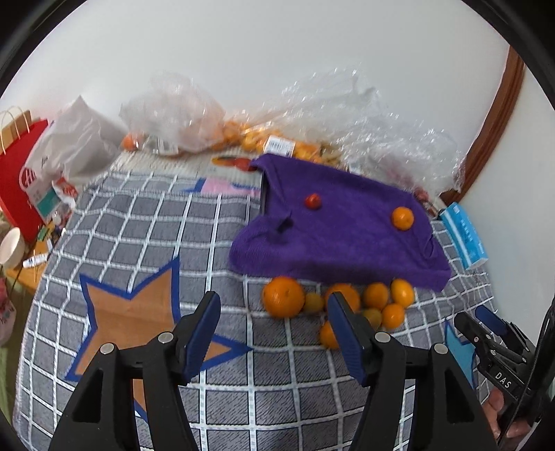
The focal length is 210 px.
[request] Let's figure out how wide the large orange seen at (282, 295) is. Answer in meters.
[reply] Somewhere near 0.041 meters.
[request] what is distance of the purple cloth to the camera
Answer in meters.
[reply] About 0.295 meters from the camera.
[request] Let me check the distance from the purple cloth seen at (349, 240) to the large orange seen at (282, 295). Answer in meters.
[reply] Estimated: 0.152 meters.
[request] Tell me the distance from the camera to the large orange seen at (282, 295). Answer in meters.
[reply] 0.194 meters or so.
